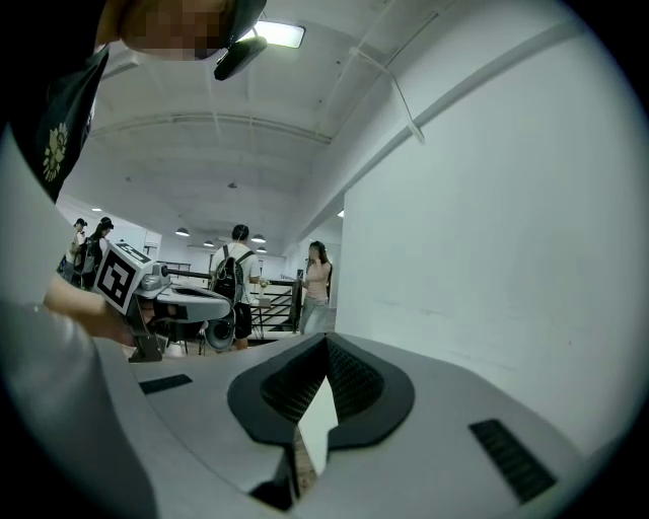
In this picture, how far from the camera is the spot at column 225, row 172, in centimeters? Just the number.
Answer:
322.0
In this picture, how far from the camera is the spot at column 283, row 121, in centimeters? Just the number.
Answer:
188.5
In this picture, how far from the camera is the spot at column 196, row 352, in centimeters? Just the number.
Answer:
154.7
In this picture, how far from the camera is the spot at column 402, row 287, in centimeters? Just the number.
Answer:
81.1
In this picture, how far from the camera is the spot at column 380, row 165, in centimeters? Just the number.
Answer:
109.3
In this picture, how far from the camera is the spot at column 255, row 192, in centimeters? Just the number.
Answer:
411.2
